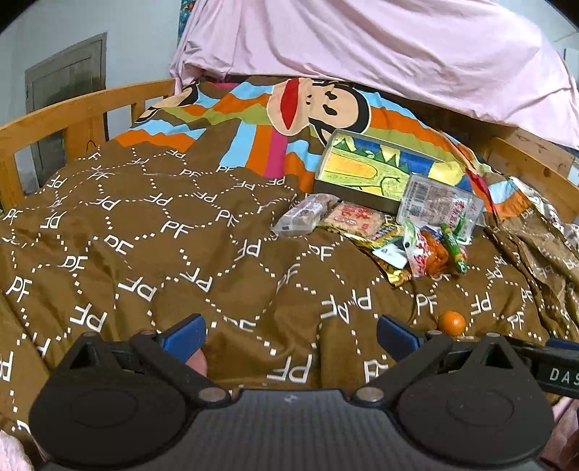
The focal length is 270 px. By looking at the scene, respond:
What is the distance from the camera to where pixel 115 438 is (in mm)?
34

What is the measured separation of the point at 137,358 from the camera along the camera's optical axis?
0.079m

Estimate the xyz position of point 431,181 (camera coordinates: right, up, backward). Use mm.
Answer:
(235, 119, -399)

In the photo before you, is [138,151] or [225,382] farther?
[138,151]

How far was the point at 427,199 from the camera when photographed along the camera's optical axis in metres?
0.419

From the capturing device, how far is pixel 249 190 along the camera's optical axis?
413 mm

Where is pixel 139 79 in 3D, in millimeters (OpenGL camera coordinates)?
(-750, 851, -964)

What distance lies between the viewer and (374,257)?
0.338 m

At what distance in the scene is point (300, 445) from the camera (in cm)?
4.0

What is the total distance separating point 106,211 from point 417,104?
2.997 ft

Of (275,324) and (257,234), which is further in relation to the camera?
(257,234)

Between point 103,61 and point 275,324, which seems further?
point 103,61

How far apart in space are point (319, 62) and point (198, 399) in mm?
915

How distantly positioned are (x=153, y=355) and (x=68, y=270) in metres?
0.198

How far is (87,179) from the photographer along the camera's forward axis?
27.9 centimetres

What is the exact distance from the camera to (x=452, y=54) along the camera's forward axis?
0.541m

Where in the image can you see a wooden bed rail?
[83,108]

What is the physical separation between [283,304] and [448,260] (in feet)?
0.880
